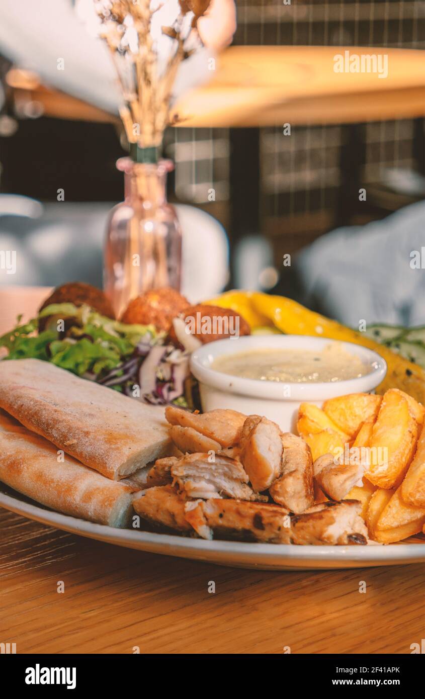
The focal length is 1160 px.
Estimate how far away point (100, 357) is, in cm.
58.8
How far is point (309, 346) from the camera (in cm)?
56.5
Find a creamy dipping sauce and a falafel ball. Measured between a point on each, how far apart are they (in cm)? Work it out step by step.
Creamy dipping sauce: pixel (293, 365), depth ≈ 53.9 cm
Falafel ball: pixel (213, 323), depth ≈ 58.8 cm
Offset in the image plane ≈ 4.3 cm
Depth offset = 58.8 − 53.9 = 4.9 cm
Distance = √(offset in the image plane² + depth offset²) = √(4.3² + 4.9²) = 6.5 cm
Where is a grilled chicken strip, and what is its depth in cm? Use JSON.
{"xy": [277, 522], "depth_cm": 40.0}
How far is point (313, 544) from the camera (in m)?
0.407
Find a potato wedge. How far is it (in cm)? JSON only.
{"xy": [392, 441], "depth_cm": 43.5}
